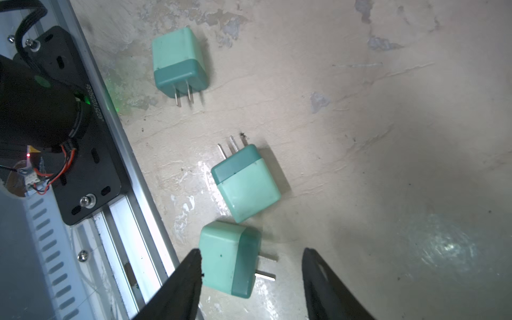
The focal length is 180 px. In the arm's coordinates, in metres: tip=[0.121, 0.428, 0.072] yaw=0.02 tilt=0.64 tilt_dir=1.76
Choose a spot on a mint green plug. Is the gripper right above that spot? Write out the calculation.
Mint green plug: pixel (230, 243)
Going straight down, the gripper lands at: (261, 238)
Error right in the picture: about -0.023 m
Error up in the picture: about -0.002 m
Picture right, in the arm's axes = (cos(yaw), sin(yaw)) = (cos(0.02), sin(0.02)) = (1.000, 0.020)
Picture up, in the arm's axes = (-sin(yaw), cos(yaw)) = (-0.020, 1.000)
Move = error right * picture right + error up * picture up = -0.023 * (1.000, 0.020) + (-0.002) * (-0.020, 1.000) = (-0.023, -0.002) m
Goal = tip + move = (0.121, 0.428) + (-0.023, -0.002) = (0.098, 0.426) m
Distance to move = sqrt((-0.023)^2 + (-0.002)^2) = 0.023 m
Lined up (within 0.02 m)? 0.023 >= 0.02, so no
